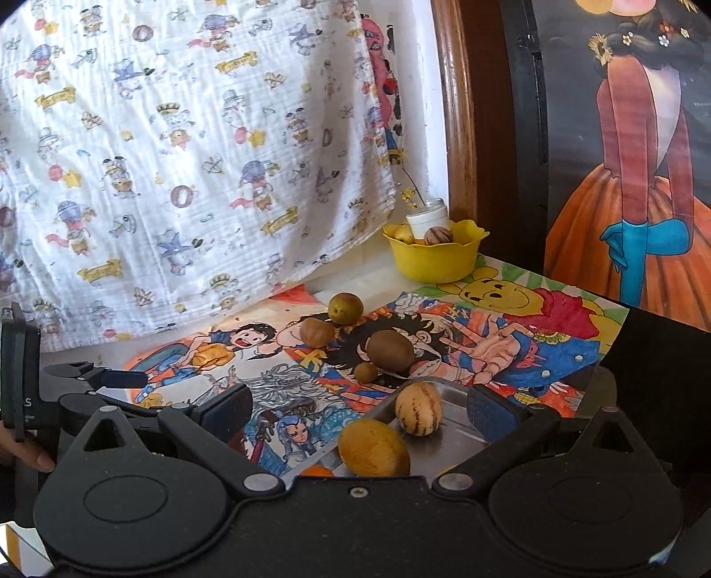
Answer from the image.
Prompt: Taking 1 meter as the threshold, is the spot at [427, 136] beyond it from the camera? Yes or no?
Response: No

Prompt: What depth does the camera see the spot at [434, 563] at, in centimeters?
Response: About 3.6 centimeters

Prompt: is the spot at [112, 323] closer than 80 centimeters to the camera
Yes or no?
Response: Yes

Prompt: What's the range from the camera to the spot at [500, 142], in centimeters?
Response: About 70.2 centimeters

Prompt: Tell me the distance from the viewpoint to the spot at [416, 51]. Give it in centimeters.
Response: About 61.7 centimeters

